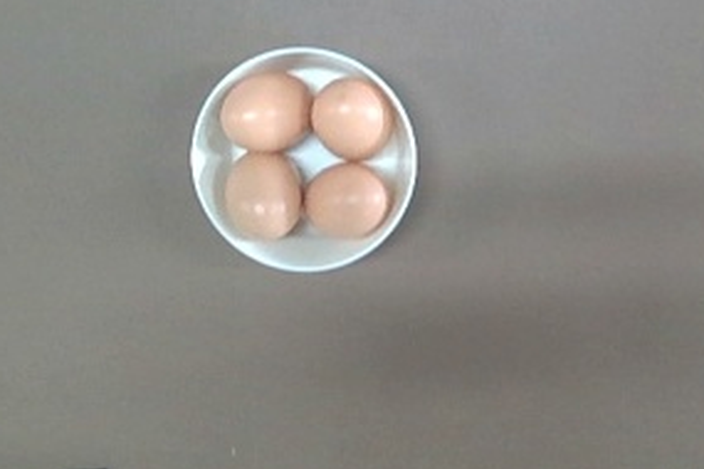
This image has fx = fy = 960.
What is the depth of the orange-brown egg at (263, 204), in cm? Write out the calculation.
Actual size ≈ 4.5 cm
Edge pixels: (263, 154), (263, 238)
Size in the image = 238 - 154 = 84 px
Distance from the camera = focal length × actual size / size in the image = 960 × 4.5 / 84 = 51.4 cm
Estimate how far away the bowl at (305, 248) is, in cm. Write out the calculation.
Actual size ≈ 12.0 cm
Edge pixels: (191, 160), (416, 160)
Size in the image = 416 - 191 = 225 px
Distance from the camera = focal length × actual size / size in the image = 960 × 12.0 / 225 = 51.2 cm
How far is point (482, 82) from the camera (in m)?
0.542
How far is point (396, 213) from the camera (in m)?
0.509
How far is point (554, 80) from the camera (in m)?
0.542
